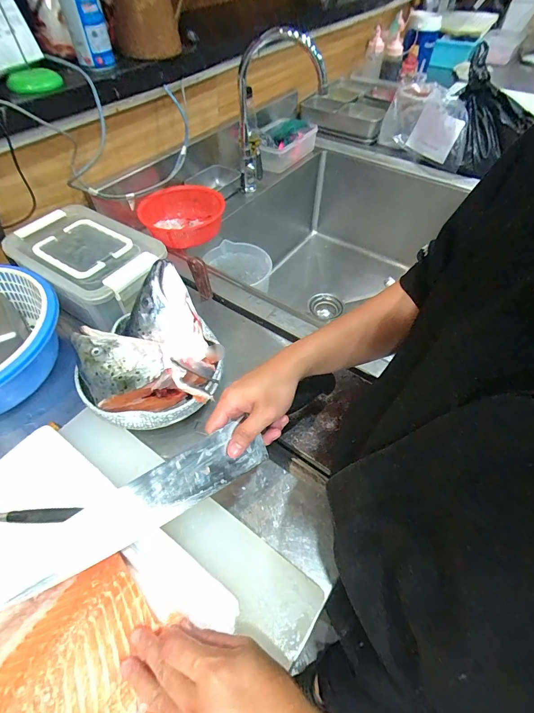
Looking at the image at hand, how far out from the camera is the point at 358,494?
0.863ft

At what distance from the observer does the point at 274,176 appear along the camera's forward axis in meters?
0.97

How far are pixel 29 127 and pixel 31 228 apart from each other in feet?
0.52

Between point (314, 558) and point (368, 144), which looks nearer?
point (314, 558)

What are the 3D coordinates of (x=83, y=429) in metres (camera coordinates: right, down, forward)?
(-0.253, 0.100, 0.471)

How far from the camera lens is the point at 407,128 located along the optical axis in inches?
39.60

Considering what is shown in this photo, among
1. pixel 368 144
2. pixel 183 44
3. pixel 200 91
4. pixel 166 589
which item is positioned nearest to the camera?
pixel 166 589

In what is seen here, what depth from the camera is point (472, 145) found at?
903mm

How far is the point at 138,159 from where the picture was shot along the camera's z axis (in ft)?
2.60

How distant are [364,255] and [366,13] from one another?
35.17 inches

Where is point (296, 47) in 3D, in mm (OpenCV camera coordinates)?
(93, -964, 1064)

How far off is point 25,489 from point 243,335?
389mm

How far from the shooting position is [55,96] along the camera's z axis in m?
0.58

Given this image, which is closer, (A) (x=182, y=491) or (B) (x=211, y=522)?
(A) (x=182, y=491)

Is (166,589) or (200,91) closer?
(166,589)

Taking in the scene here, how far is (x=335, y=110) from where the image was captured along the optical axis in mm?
1109

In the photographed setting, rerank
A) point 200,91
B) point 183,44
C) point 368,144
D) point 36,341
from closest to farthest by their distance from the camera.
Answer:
point 36,341 → point 183,44 → point 200,91 → point 368,144

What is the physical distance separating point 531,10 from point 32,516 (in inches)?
104.58

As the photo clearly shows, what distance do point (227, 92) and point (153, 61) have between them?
268 millimetres

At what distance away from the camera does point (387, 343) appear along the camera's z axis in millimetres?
398

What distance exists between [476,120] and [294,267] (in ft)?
2.08

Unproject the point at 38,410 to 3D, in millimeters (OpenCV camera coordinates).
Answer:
(-348, 82, 519)

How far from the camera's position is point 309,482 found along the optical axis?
458mm
